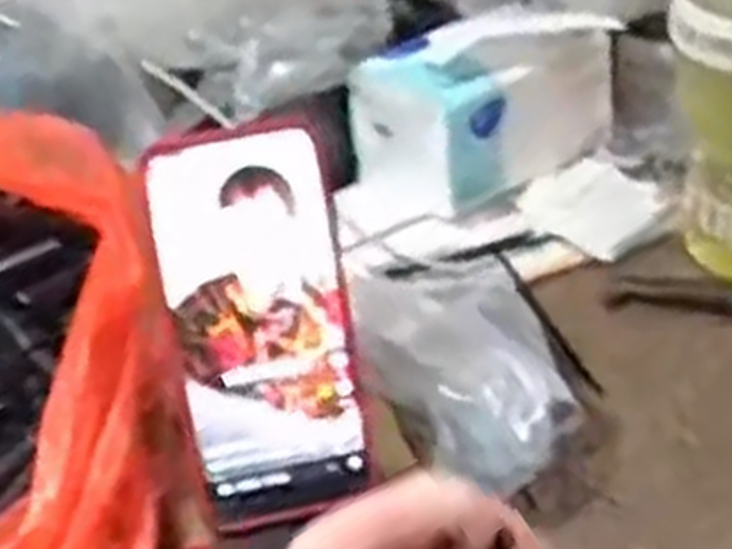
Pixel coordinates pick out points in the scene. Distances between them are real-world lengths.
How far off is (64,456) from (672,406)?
13.35 inches

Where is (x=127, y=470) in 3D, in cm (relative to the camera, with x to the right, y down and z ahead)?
(-10.0, 8.2, 57.8)

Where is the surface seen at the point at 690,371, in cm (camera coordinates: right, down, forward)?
(17.5, 5.3, 76.4)

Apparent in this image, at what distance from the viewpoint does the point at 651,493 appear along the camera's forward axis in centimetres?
68.6

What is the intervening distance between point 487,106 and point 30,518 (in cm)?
39.1

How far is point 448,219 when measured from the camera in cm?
86.0

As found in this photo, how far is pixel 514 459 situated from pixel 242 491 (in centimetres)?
13.1

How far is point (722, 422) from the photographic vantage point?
0.734 meters

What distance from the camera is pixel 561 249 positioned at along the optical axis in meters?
0.862

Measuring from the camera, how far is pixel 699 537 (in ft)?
2.178

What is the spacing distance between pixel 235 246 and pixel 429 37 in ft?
1.133

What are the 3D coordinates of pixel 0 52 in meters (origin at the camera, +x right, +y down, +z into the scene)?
(-0.208, -0.126, 0.793)

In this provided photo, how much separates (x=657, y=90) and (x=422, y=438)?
384mm

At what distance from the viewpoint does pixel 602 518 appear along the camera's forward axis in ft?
2.233

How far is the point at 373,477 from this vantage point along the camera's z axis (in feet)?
1.959

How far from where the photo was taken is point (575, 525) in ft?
2.229

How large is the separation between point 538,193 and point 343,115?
137mm

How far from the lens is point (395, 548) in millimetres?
210
